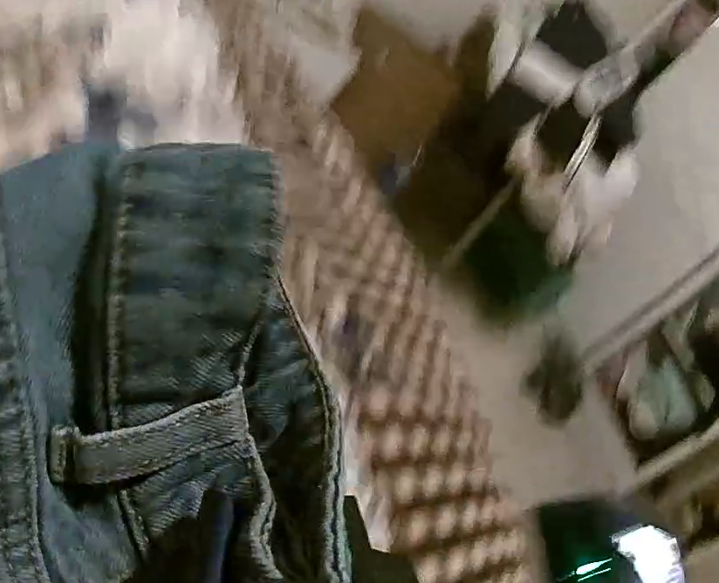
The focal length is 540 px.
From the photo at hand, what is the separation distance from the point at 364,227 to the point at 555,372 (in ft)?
5.541

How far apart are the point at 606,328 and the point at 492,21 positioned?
1440 mm

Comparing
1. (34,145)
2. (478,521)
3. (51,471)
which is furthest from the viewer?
(478,521)

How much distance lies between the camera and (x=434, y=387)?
469mm

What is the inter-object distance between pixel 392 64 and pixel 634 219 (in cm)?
137.7

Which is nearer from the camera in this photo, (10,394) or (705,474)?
(10,394)

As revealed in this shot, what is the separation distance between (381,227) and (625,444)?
2127mm

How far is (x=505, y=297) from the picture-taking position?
2.169m

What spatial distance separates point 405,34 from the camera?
1.680 metres

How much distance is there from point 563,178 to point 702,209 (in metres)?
1.124

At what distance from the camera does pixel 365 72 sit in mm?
1777

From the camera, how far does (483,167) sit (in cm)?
170.0

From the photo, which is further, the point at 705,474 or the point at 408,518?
the point at 705,474

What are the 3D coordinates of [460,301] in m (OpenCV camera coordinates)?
(0.377, 0.033, 1.969)

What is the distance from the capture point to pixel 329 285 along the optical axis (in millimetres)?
442

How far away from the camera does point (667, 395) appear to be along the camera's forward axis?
2.106 m

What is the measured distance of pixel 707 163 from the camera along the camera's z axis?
2078mm

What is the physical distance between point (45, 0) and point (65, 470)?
585mm

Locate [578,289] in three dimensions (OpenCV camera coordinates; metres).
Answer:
(1.072, -0.035, 2.449)

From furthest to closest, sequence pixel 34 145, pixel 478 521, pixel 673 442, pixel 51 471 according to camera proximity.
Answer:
pixel 673 442 → pixel 478 521 → pixel 34 145 → pixel 51 471

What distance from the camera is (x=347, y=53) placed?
1.552 metres

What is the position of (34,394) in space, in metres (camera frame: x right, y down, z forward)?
(-0.098, 0.029, 0.138)

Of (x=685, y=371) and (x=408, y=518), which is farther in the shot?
(x=685, y=371)
